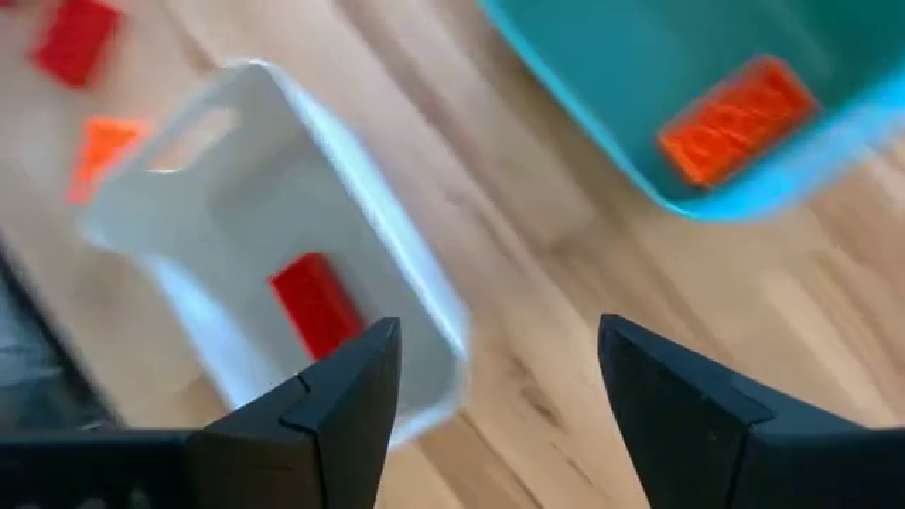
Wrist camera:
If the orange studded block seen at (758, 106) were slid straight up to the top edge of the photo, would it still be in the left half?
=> No
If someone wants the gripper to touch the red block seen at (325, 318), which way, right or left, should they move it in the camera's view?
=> Left
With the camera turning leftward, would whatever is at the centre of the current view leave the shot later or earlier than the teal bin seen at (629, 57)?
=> Later
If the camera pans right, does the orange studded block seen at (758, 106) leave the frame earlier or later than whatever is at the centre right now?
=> Later
